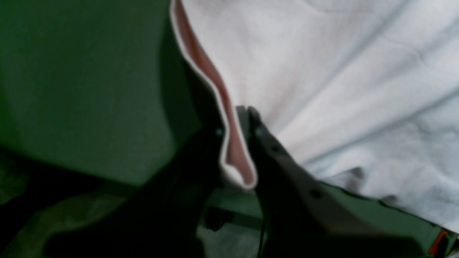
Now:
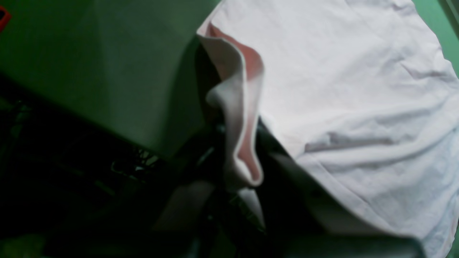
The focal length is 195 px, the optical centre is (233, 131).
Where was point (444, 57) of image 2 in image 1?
out of view
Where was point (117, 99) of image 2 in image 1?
[26, 104]
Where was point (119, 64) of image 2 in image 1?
[11, 34]
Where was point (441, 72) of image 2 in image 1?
out of view
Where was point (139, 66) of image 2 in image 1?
[50, 31]
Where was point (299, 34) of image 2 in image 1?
out of view
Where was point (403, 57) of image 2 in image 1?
out of view
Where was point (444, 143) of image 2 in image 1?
out of view
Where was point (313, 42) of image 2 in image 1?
out of view
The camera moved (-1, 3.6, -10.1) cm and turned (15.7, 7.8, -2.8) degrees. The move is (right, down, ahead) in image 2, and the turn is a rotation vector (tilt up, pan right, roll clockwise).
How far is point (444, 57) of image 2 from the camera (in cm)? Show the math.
Same point in image 1: out of view, so can't triangulate
Depth: about 39.6 cm
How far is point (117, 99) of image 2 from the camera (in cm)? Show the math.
Same point in image 1: (26, 104)
Lens distortion: small
Corrected for the turn = (26, 104) rotated by (-15.7, -7.8, 2.8) degrees = (-37, 145)
Parallax in x = -37 - 117 = -154 px
Pixels from centre = -37 - 233 = -270 px
Depth = (focal length * move right - pixels from centre * move ahead) / parallax = (195 * (-1) - (-270) * (-10.1)) / (-154) = (-195 - 2727) / (-154) = -2922 / (-154) = 19.0 cm
